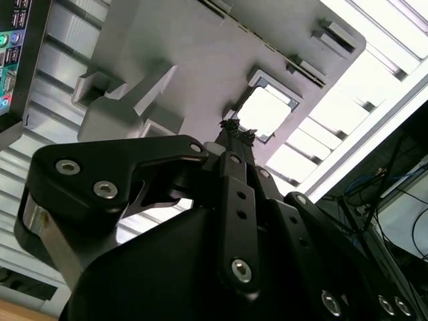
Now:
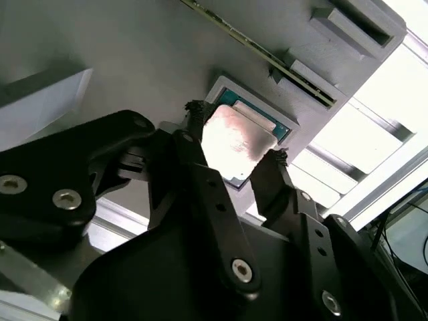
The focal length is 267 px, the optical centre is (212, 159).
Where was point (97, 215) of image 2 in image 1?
hidden
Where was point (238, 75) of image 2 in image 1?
[267, 69]
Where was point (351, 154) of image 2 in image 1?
[337, 121]
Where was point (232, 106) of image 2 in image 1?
[264, 88]
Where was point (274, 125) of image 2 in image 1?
[289, 100]
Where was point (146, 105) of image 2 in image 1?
[209, 89]
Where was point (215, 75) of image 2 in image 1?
[253, 69]
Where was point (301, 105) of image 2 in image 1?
[305, 87]
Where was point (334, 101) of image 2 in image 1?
[325, 84]
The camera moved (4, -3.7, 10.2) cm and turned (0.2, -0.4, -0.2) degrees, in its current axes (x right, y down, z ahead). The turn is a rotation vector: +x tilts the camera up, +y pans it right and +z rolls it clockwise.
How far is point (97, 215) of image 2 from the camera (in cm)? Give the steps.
Same point in image 1: hidden, so can't triangulate
Estimated depth: about 23.3 cm
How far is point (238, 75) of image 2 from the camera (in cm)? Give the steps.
Same point in image 1: (267, 69)
Lens distortion: small
Without the rotation = (267, 69) rotated by (-0.2, 0.4, 0.2) degrees = (269, 70)
Shift in x = 269 - 238 = 31 px
Pixels from centre = 269 - 212 = 57 px
Depth = (focal length * move right - pixels from centre * move ahead) / shift = (267 * 4 - 57 * 10.2) / 31 = (1068 - 581.4) / 31 = 486.6 / 31 = 15.7 cm
